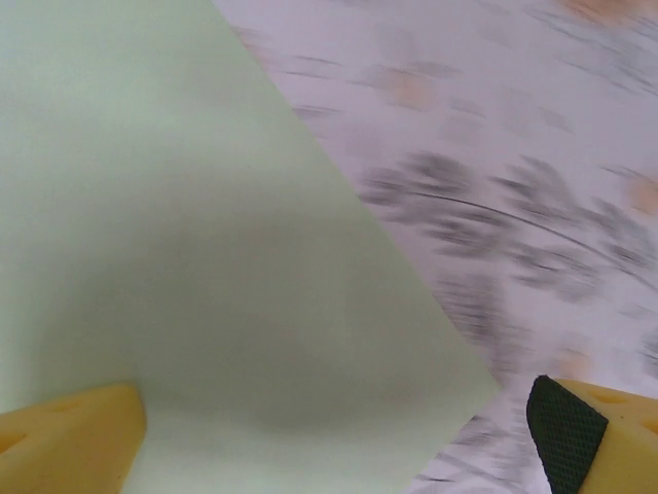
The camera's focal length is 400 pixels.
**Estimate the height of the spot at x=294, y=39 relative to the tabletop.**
~0 mm

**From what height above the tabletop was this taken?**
~98 mm

